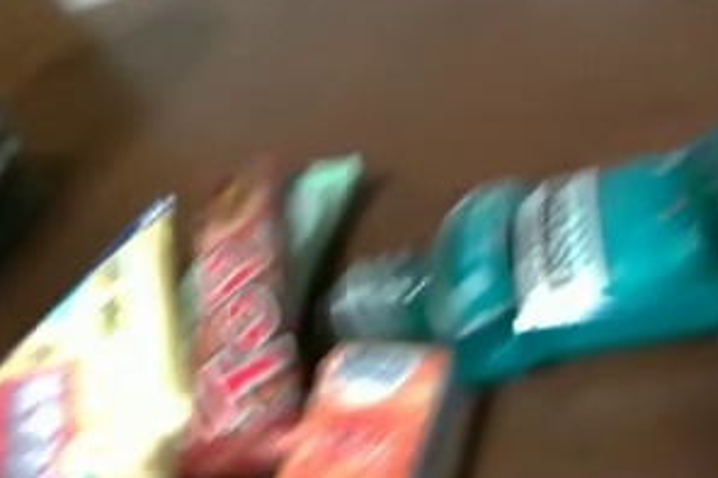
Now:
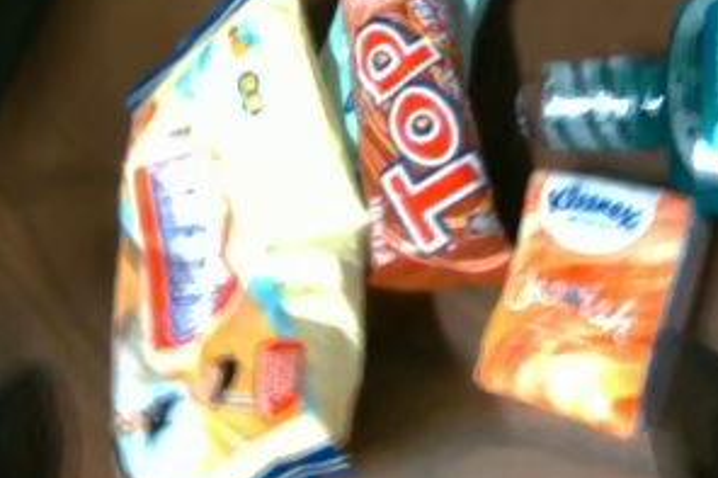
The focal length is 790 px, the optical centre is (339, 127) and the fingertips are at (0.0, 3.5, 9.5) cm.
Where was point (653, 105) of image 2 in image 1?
[424, 281]
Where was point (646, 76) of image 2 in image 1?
[421, 260]
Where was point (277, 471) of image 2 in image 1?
out of view
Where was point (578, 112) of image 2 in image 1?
[370, 294]
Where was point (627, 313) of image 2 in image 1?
[385, 449]
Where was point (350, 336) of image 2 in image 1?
out of view
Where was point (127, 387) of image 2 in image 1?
out of view
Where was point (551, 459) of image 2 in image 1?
out of view
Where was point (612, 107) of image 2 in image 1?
[395, 287]
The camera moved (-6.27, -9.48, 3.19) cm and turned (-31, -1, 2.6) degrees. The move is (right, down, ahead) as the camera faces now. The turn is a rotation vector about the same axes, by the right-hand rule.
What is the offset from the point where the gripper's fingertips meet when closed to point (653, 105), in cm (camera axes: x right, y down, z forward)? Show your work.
Same point in image 1: (424, 281)
Lens distortion: small
With the camera's turn undone = (424, 281) rotated by (31, 1, -2.6) degrees = (440, -165)
Disparity in y = -165 - 105 = -270 px
Pixels from centre = -165 - 127 = -292 px
Depth = (focal length * move down - pixels from centre * move ahead) / disparity = (790 * (-9.48) - (-292) * 3.19) / (-270) = (-7489.2 - (-931.48)) / (-270) = -6557.72 / (-270) = 24.3 cm
Right of the camera = (x - centre x) * depth / focal length = (653 - 339) * 24.3 / 790 = 9.7 cm
Down from the camera = (y - centre y) * depth / focal length = (105 - 127) * 24.3 / 790 = -0.7 cm
From the fingertips = (right, down, depth) - fingertips = (9.7, -0.7, 24.3) - (0.0, 3.5, 9.5) = (9.7, -4.2, 14.8) cm
Between the fingers? no
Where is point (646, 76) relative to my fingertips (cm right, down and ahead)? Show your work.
Same point in image 1: (421, 260)
Lens distortion: small
With the camera's turn undone = (421, 260) rotated by (31, 1, -2.6) degrees = (437, -188)
Disparity in y = -188 - 76 = -264 px
Pixels from centre = -188 - 127 = -315 px
Depth = (focal length * move down - pixels from centre * move ahead) / disparity = (790 * (-9.48) - (-315) * 3.19) / (-264) = (-7489.2 - (-1004.85)) / (-264) = -6484.35 / (-264) = 24.6 cm
Right of the camera = (x - centre x) * depth / focal length = (646 - 339) * 24.6 / 790 = 9.6 cm
Down from the camera = (y - centre y) * depth / focal length = (76 - 127) * 24.6 / 790 = -1.6 cm
From the fingertips = (right, down, depth) - fingertips = (9.6, -1.6, 24.6) - (0.0, 3.5, 9.5) = (9.6, -5.1, 15.1) cm
Between the fingers? no
